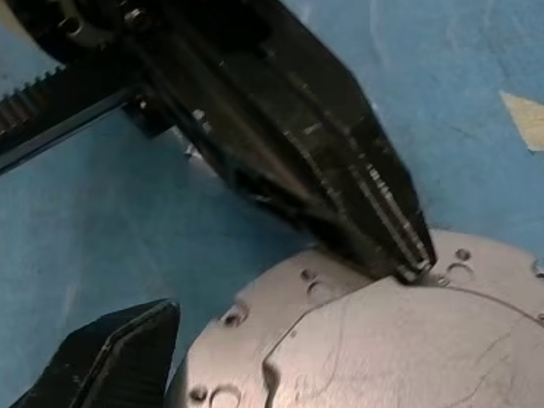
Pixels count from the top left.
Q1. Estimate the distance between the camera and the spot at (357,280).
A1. 11.0 cm

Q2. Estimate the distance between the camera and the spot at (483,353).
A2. 8.4 cm

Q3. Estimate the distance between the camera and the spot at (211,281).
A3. 15.9 cm

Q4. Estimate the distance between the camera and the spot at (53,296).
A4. 15.9 cm

